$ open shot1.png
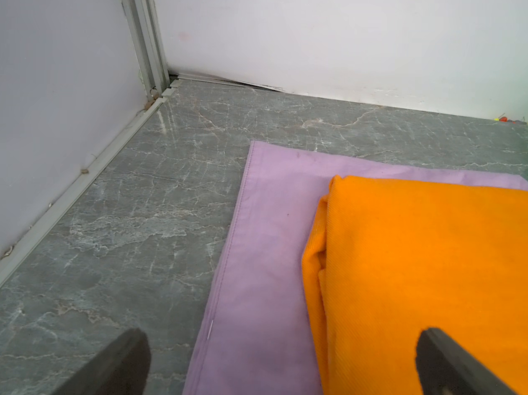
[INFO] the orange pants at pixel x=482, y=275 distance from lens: 7 inches
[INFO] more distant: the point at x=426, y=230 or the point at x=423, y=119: The point at x=423, y=119
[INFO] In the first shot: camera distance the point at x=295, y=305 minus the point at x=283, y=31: -7 inches
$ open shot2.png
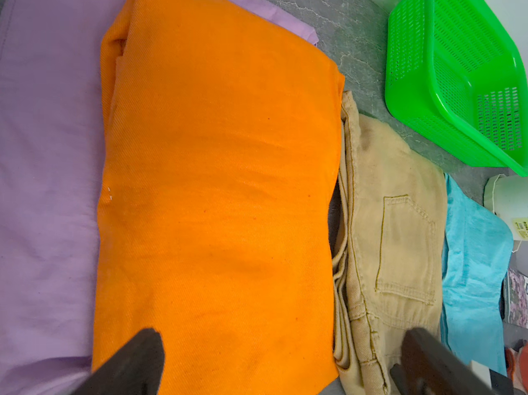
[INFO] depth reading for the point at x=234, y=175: 10 inches
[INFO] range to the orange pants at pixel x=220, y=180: 9 inches
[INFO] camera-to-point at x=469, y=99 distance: 23 inches
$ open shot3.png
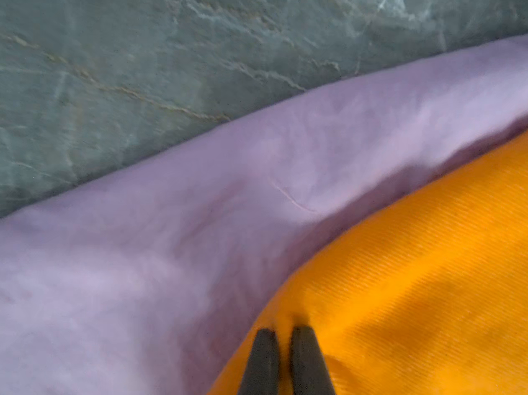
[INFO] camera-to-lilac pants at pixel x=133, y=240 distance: 4 inches
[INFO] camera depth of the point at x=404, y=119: 4 inches
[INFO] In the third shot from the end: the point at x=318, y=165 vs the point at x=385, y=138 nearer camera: The point at x=318, y=165
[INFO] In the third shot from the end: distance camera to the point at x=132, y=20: 15 inches
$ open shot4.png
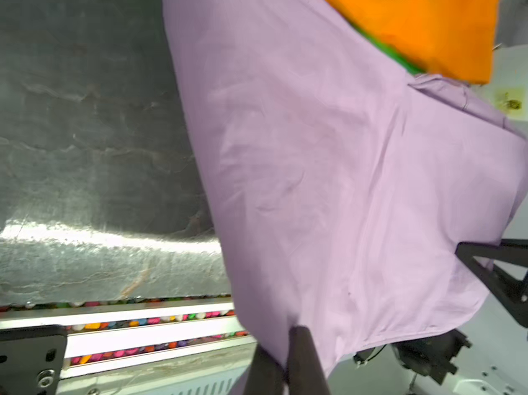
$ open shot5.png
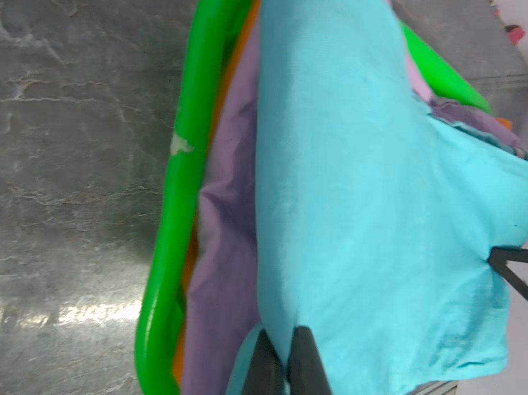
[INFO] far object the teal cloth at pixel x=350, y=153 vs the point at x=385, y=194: The point at x=385, y=194
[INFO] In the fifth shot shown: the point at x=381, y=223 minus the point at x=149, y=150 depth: -3 inches
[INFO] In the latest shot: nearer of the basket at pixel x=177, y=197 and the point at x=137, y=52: The basket at pixel x=177, y=197
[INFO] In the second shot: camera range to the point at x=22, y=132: 8 inches
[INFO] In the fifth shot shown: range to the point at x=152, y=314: 6 inches
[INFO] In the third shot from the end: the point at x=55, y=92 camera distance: 4 inches
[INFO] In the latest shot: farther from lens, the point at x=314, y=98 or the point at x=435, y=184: The point at x=435, y=184
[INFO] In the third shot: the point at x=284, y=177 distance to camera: 4 inches
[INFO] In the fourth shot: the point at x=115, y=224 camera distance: 10 inches
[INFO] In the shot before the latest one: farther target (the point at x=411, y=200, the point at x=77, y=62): The point at x=411, y=200
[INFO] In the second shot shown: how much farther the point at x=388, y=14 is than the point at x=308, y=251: 8 inches
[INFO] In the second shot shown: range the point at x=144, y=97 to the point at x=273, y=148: 5 inches
